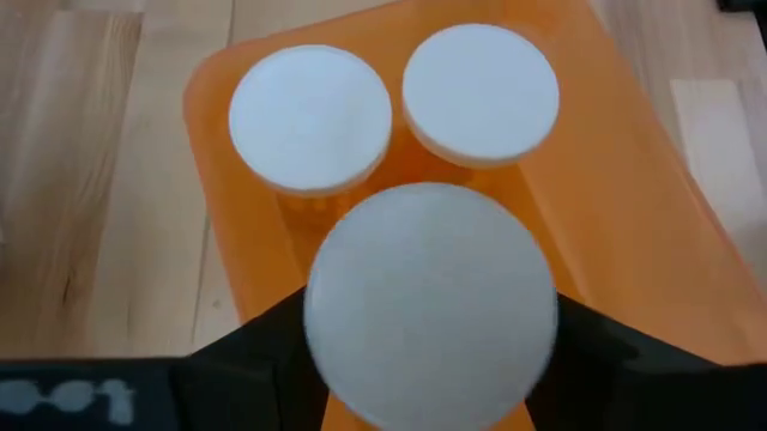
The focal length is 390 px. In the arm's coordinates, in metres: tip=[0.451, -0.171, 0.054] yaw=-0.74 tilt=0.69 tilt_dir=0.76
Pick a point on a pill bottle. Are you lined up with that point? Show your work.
Pill bottle: at (428, 304)
Spot straight below the gripper: (422, 287)
Error right in the image ~ -0.005 m
Error up in the image ~ -0.010 m
Image right, in the arm's axes = (cos(yaw), sin(yaw)) = (cos(-0.74), sin(-0.74)) = (0.738, -0.674)
Image up, in the arm's axes = (-sin(yaw), cos(yaw)) = (0.674, 0.738)
Move = error right * image right + error up * image up = -0.005 * (0.738, -0.674) + (-0.010) * (0.674, 0.738) = (-0.010, -0.004) m
Goal = tip + move = (0.451, -0.171) + (-0.010, -0.004) = (0.441, -0.175) m
Length of the move = sqrt((-0.010)**2 + (-0.004)**2) = 0.011 m
Lined up (within 0.02 m)? 0.011 < 0.02, so yes
